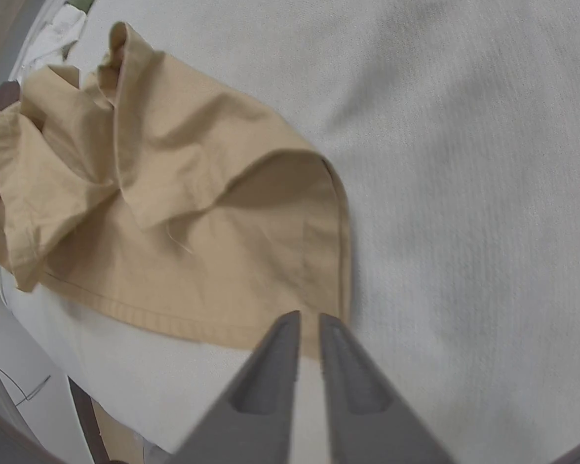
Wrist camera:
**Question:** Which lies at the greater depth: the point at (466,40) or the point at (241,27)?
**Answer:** The point at (241,27).

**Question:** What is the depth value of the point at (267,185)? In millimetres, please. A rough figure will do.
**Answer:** Around 120 mm.

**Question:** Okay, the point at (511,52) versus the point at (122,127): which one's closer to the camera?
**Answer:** The point at (511,52).

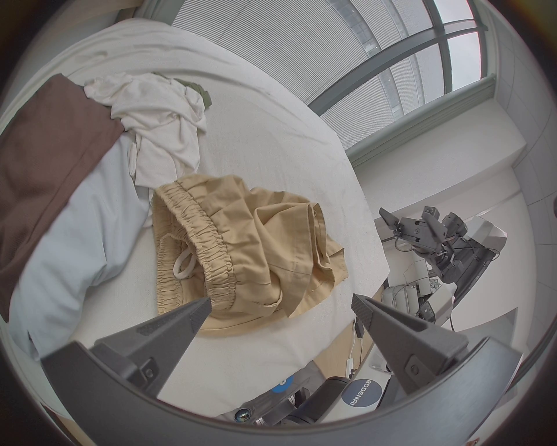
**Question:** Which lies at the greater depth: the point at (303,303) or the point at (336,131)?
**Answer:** The point at (336,131).

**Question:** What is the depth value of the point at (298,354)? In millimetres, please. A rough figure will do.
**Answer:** Around 233 mm.

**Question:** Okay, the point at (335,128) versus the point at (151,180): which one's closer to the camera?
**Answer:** The point at (151,180).

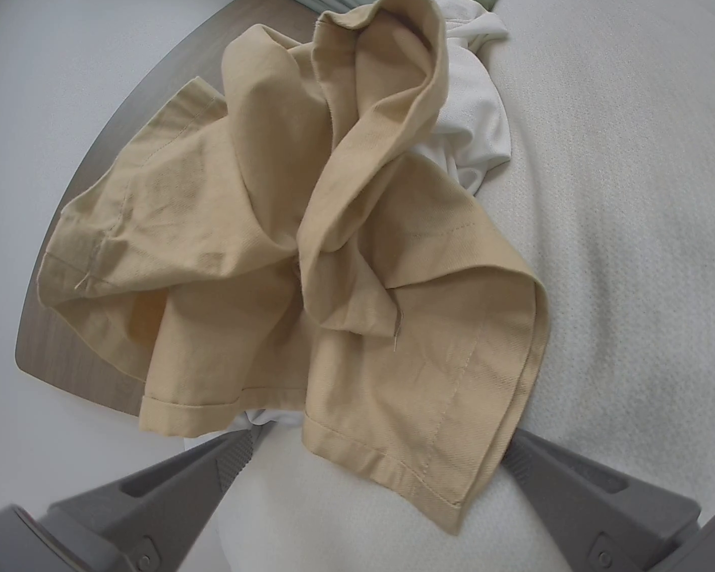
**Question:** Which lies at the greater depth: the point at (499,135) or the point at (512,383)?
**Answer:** The point at (499,135).

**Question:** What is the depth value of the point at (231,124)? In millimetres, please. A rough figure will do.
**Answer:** Around 80 mm.

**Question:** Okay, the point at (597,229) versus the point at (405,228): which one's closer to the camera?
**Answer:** The point at (597,229).

